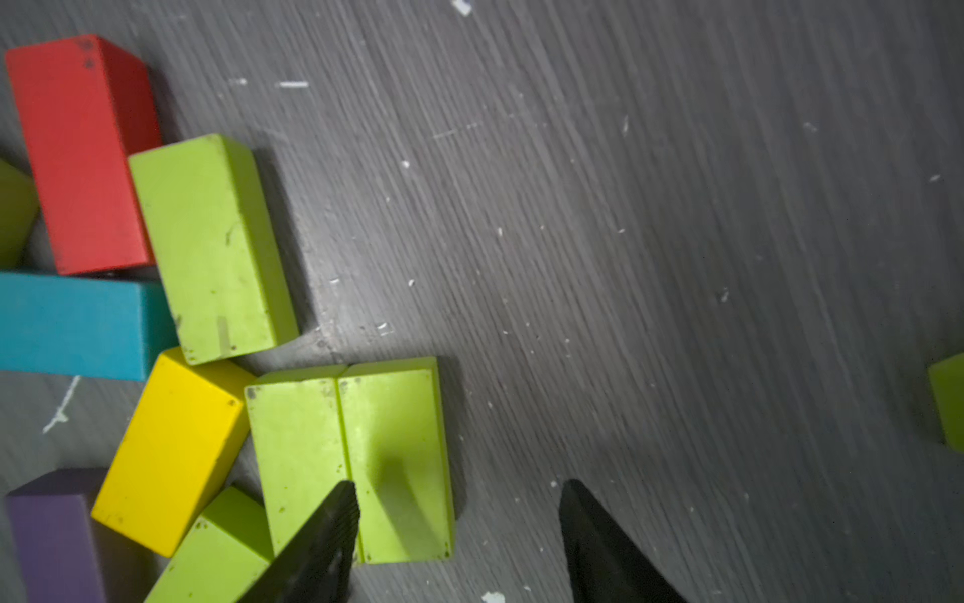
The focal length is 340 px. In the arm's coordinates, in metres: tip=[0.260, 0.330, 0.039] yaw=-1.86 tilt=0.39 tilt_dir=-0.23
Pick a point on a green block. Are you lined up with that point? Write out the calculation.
Green block: at (395, 460)
Where the gripper would land: (470, 454)
Offset right in the picture ≈ -0.023 m
Offset up in the picture ≈ 0.005 m
Picture right, in the arm's axes = (cos(yaw), sin(yaw)) = (cos(-1.86), sin(-1.86)) = (-0.285, -0.958)
Picture up, in the arm's axes = (-sin(yaw), cos(yaw)) = (0.958, -0.285)
Move = offset right · picture right + offset up · picture up = -0.023 · (-0.285, -0.958) + 0.005 · (0.958, -0.285) = (0.011, 0.021) m
New position = tip + move = (0.260, 0.330) + (0.011, 0.021) = (0.271, 0.351) m
Length of the move = √(0.011² + 0.021²) = 0.024 m
Lined up (within 0.02 m)? 0.024 ≥ 0.02, so no
